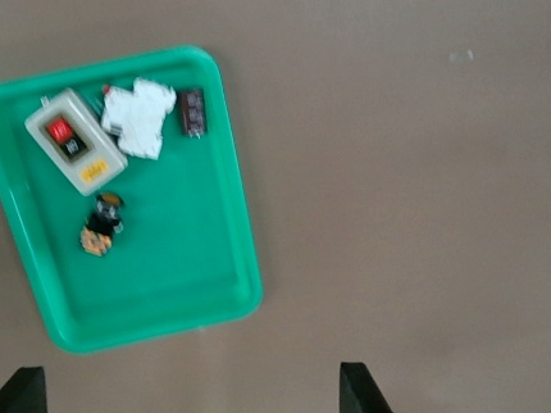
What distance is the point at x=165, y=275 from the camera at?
About 24.1 inches.
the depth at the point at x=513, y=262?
28.1 inches.
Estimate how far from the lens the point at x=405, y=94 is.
The depth is 23.6 inches.
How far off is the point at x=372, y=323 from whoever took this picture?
Approximately 27.6 inches.
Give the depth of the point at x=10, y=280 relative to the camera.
Its depth is about 22.7 inches.
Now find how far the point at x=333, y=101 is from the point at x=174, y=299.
Close to 12.3 inches.
